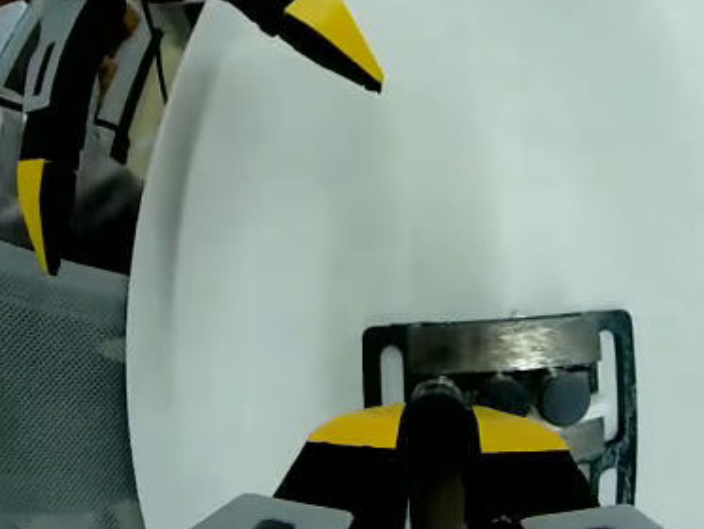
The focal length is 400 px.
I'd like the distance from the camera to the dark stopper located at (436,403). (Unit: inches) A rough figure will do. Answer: Approximately 5 in
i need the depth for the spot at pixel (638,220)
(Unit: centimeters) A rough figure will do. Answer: Approximately 18 cm
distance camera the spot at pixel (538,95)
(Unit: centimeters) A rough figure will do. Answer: Approximately 21 cm
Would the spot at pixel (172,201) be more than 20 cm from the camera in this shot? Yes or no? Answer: Yes
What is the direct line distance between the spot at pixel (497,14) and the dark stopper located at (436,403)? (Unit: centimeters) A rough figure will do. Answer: Approximately 26 cm
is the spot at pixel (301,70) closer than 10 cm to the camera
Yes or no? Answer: No
